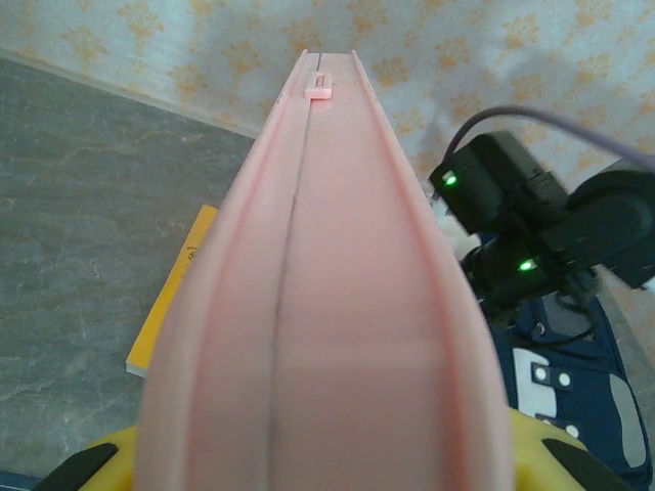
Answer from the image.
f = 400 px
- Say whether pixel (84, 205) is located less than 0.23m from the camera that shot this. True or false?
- false
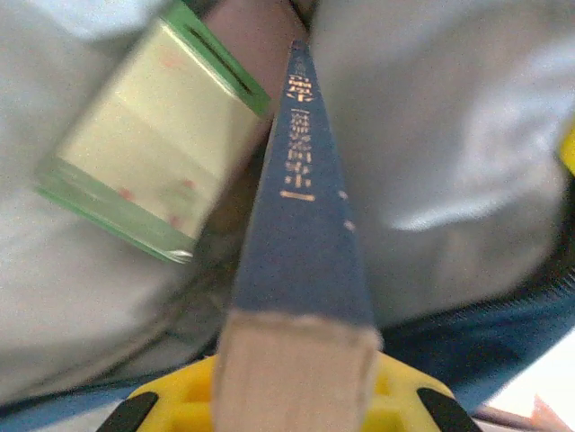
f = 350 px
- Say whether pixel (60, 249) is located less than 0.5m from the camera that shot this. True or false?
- true
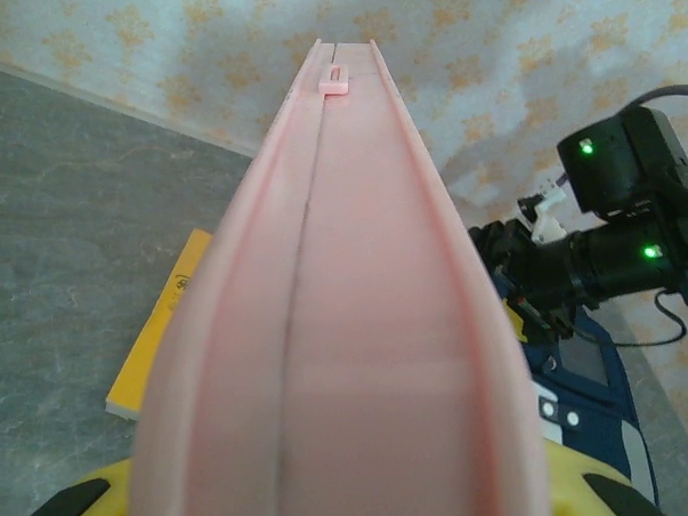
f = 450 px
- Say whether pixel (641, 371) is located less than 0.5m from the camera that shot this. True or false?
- false
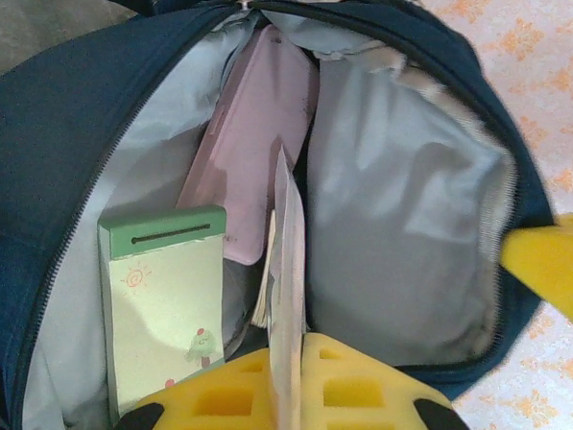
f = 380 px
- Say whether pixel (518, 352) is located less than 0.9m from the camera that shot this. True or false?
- true
